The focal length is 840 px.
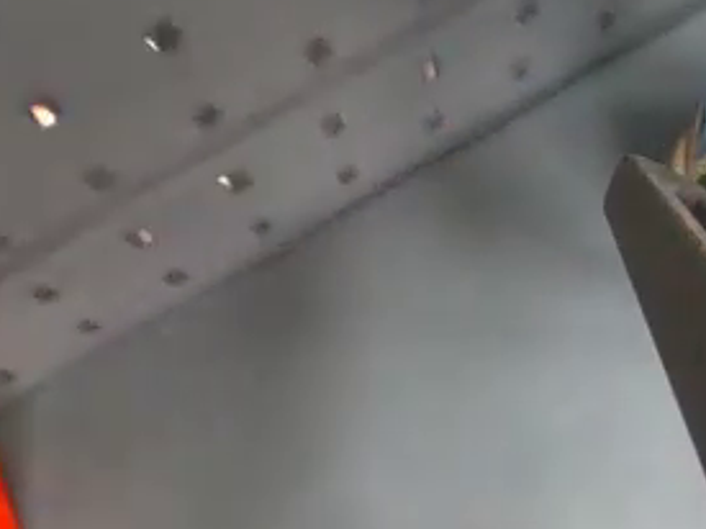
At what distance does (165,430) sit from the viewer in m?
0.207

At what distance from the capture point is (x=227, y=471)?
0.202 metres

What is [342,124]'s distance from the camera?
0.653ft

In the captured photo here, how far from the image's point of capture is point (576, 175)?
0.223 meters

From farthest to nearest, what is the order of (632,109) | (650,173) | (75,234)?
(632,109) → (75,234) → (650,173)

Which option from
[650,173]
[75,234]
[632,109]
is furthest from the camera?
[632,109]

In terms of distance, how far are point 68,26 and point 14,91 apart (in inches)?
0.63

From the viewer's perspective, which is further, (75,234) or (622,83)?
(622,83)

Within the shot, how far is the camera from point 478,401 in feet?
0.665

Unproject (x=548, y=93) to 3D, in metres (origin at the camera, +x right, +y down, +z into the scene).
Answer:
(0.050, -0.046, 0.231)

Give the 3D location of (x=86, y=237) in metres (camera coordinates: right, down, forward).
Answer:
(-0.060, -0.006, 0.183)

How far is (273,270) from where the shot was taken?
0.726 feet

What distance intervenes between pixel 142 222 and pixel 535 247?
0.096 metres

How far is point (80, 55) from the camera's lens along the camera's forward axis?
14.2 cm

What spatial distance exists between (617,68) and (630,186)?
0.116 m

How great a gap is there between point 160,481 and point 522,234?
0.355ft

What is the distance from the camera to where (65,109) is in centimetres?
15.0

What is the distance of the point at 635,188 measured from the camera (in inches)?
4.94

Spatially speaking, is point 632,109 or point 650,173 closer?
point 650,173

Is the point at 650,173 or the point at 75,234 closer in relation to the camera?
the point at 650,173

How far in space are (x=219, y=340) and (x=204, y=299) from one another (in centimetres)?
1.2

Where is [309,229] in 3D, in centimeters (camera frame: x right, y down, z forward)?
(-1.2, -0.9, 22.4)

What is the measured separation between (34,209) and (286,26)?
6.4 centimetres
